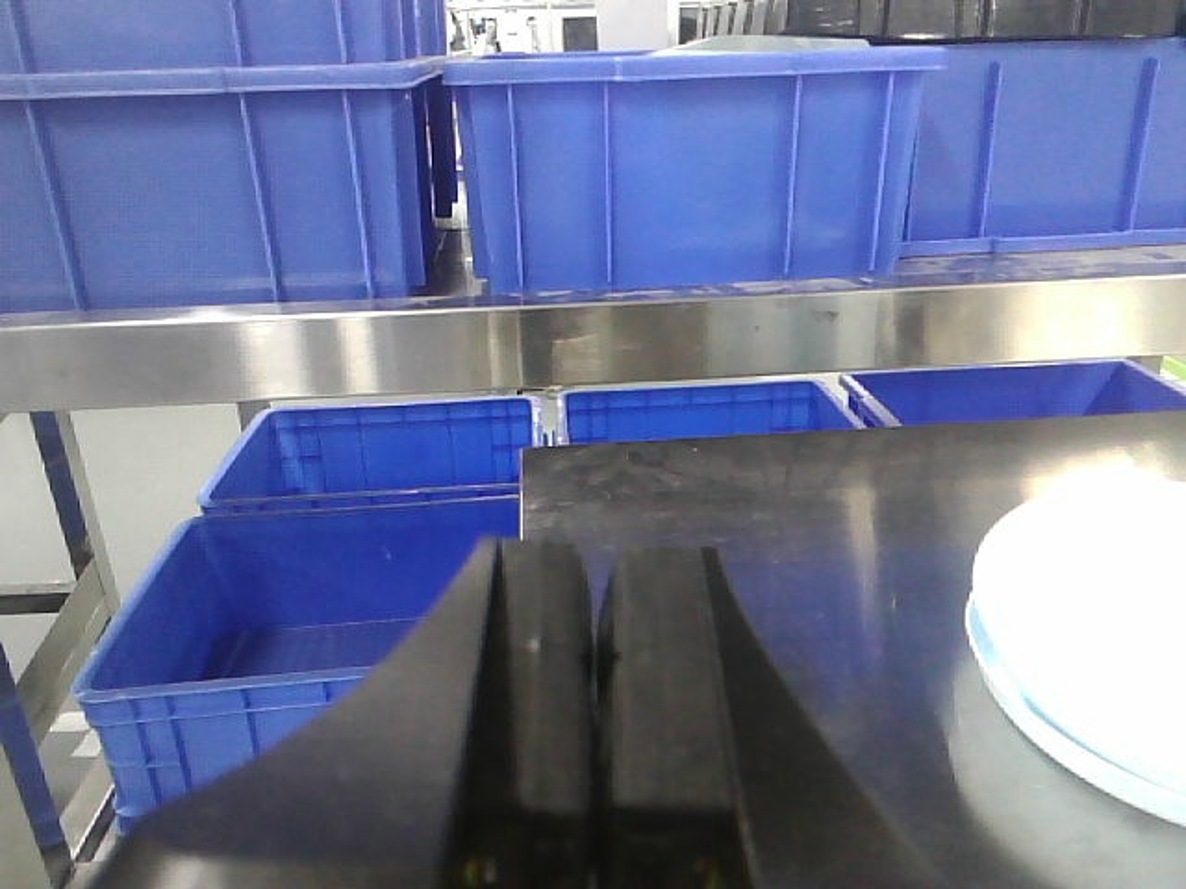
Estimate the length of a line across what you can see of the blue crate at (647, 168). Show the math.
Physical span ≈ 32.1 cm
Edge pixels: (465, 175), (910, 160)
Span in pixels = sqrt((910 - 465)^2 + (175 - 160)^2) = 445 px
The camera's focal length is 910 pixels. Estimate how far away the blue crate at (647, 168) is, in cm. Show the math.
Distance = focal length * physical span / span in pixels = 910 * 32.1 / 445 = 65.6 cm
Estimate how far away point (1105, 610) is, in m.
0.374
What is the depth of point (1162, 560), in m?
0.391
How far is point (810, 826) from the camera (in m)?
0.069
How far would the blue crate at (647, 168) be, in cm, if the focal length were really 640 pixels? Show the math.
Distance = focal length * physical span / span in pixels = 640 * 32.1 / 445 = 46.2 cm
